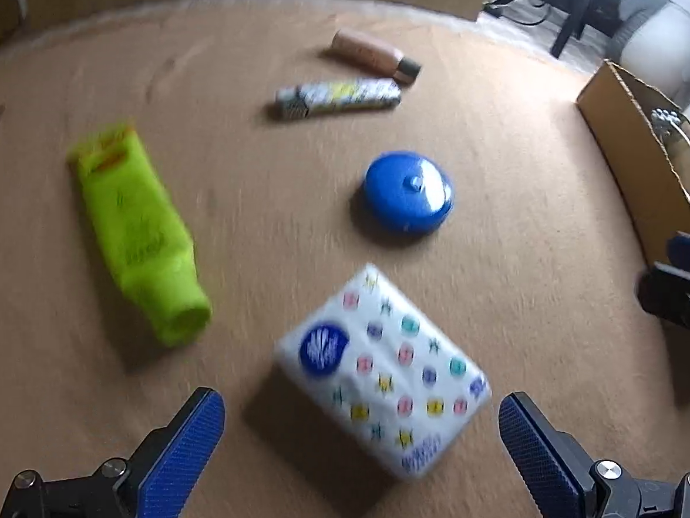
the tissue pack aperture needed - 7.5 cm
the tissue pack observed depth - 13.3 cm
